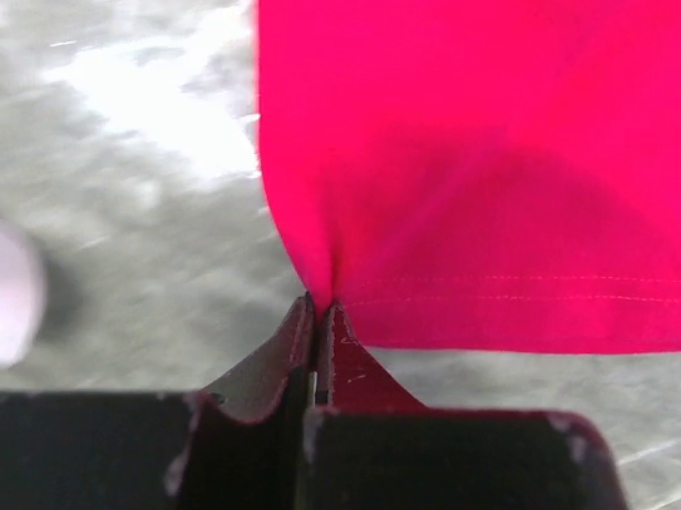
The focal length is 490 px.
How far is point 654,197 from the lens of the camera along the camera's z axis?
0.14 m

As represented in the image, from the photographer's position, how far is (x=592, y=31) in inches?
4.95

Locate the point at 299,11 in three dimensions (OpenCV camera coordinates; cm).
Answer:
(-1.1, -6.2, 12.5)

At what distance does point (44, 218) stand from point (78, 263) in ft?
0.05

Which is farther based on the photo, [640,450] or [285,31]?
[640,450]

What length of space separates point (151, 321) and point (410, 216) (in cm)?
8.9

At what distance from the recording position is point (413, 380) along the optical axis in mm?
166

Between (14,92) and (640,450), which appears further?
(640,450)

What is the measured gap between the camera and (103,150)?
0.14 m

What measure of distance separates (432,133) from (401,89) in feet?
0.05

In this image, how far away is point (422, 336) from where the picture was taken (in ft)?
0.52

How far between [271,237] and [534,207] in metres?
0.08

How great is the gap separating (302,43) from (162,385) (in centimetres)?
11.9

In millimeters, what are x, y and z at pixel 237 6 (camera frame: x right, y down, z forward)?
(-26, -64, 125)

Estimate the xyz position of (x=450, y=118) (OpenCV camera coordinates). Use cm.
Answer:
(3.0, -3.8, 13.5)

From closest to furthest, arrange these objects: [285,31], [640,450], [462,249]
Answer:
1. [285,31]
2. [462,249]
3. [640,450]

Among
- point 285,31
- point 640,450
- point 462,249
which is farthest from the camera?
point 640,450

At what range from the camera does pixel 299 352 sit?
100 mm

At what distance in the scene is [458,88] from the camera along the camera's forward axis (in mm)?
132

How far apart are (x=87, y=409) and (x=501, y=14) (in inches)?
5.12

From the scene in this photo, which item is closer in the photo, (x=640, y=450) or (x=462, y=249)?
(x=462, y=249)

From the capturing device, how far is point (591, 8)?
12.4cm

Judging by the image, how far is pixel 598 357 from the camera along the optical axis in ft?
0.53
